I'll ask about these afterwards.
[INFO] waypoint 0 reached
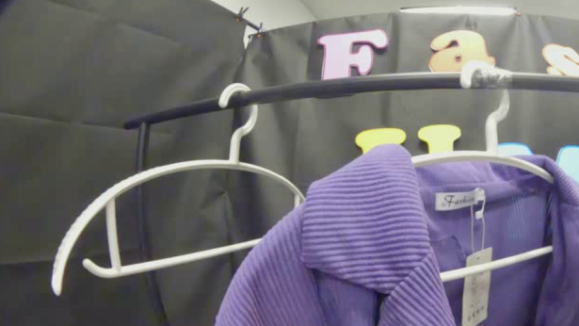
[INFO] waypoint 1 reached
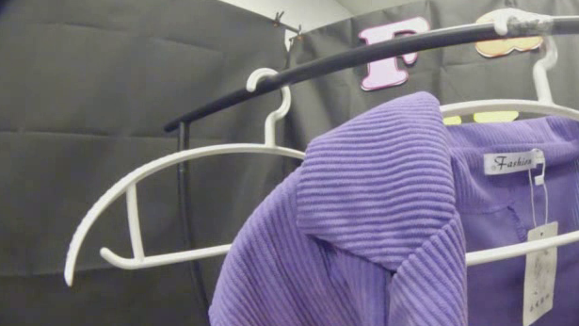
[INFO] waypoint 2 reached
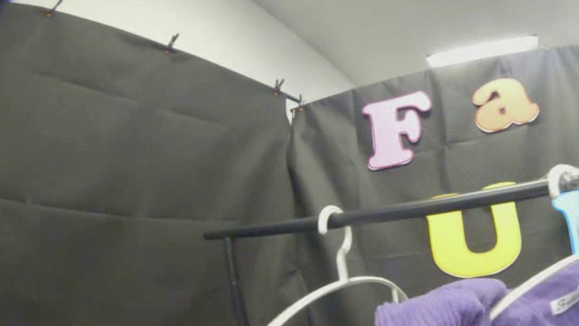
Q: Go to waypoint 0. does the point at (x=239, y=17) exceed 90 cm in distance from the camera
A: yes
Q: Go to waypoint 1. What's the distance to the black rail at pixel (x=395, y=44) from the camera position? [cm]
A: 22.7
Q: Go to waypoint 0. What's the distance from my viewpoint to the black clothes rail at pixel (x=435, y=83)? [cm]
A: 24.0
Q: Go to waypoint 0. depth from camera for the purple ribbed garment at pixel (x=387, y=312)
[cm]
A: 12.5
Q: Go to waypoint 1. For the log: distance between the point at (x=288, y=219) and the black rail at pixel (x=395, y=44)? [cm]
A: 19.4
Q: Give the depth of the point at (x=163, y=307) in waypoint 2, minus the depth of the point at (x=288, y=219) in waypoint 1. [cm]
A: 63.3
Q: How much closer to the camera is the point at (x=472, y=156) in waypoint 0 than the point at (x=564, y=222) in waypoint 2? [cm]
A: 35.9
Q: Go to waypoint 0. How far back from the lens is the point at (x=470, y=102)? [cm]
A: 81.5
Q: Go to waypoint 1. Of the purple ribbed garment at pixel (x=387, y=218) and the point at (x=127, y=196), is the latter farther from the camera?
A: yes
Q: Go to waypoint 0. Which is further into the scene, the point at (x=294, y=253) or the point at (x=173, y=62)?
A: point at (x=173, y=62)
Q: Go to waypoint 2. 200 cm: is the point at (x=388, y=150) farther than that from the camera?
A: no
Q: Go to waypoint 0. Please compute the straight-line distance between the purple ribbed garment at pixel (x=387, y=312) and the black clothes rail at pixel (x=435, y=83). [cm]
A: 22.0
